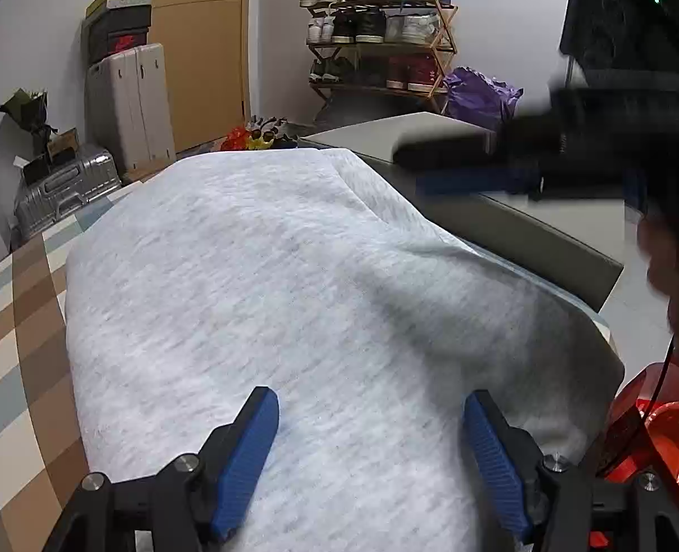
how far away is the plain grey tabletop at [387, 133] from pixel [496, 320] Roughly 407 millimetres
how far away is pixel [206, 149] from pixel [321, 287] Roughly 2167 millimetres
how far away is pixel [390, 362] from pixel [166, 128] Roughly 1751 millimetres
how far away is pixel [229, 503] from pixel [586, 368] Roughly 159 millimetres
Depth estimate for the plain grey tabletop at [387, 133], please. Roughly 480 millimetres
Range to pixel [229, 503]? Roughly 70 millimetres
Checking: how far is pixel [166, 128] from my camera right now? Roughly 1439 millimetres
